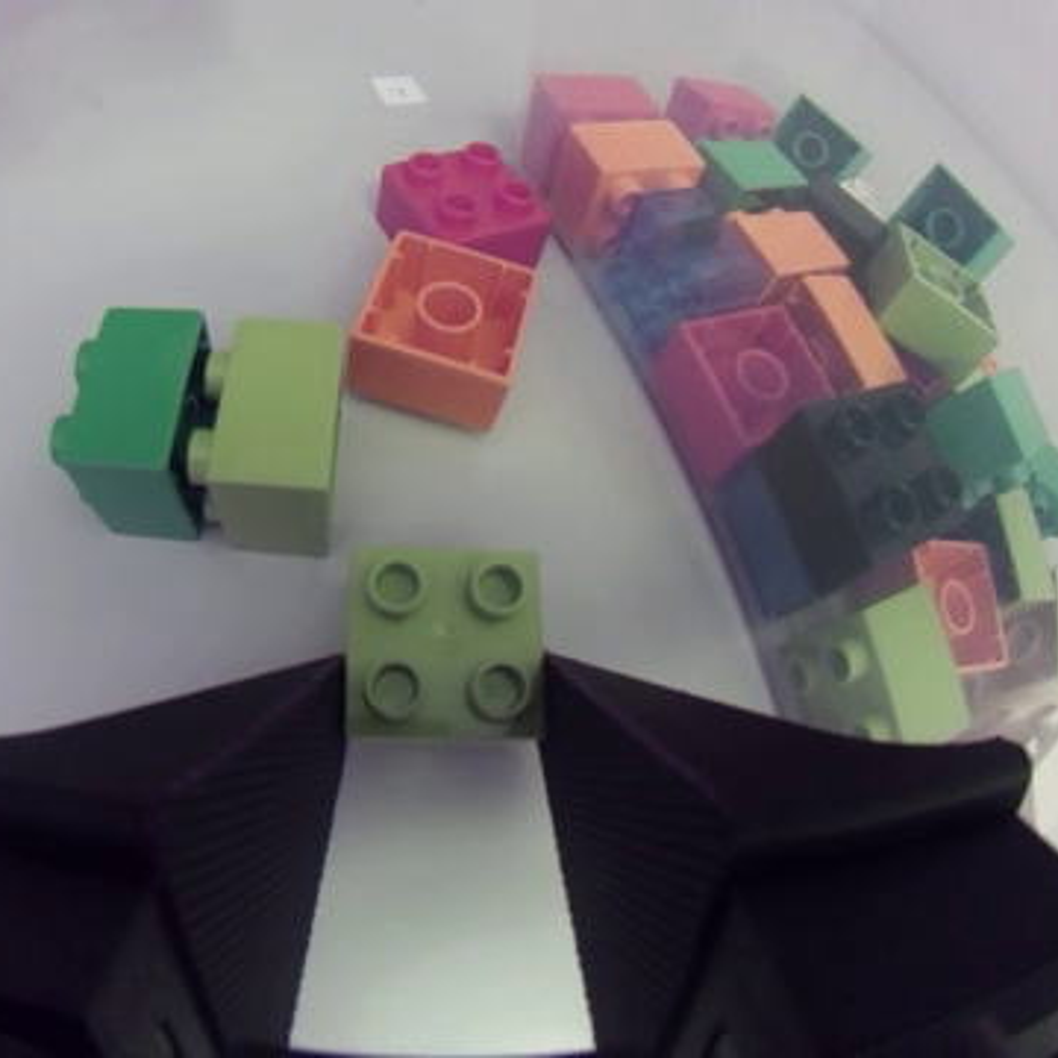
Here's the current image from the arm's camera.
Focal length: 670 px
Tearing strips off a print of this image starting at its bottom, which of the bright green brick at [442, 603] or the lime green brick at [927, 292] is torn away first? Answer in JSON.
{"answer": "the bright green brick"}
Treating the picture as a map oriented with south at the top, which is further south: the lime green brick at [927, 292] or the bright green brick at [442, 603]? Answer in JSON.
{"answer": "the lime green brick"}
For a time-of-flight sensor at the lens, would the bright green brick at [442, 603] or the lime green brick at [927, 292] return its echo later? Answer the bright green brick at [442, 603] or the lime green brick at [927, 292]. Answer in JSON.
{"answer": "the bright green brick"}
